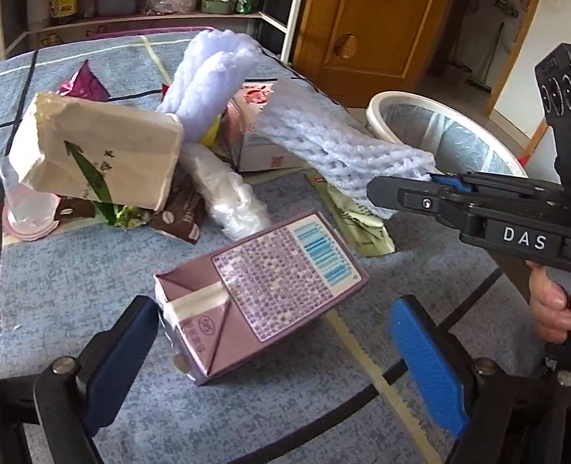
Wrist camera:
The surface at x=37, y=292 or the surface at x=482, y=129, farther from camera? surface at x=482, y=129
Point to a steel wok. No steel wok in view
